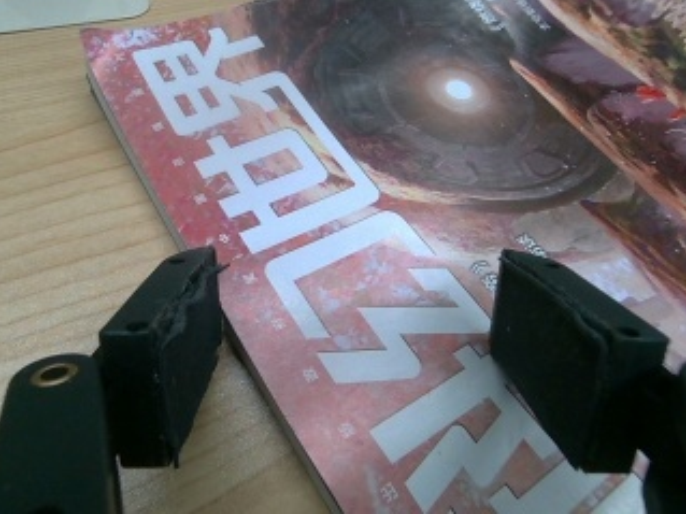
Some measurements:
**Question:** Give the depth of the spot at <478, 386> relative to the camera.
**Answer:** I'd estimate 0.091 meters.

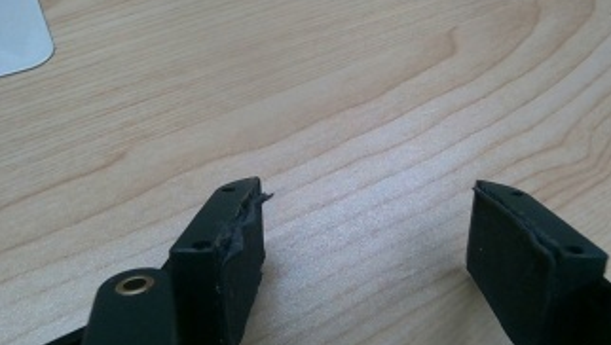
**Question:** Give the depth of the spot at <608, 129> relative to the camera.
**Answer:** I'd estimate 0.137 meters.

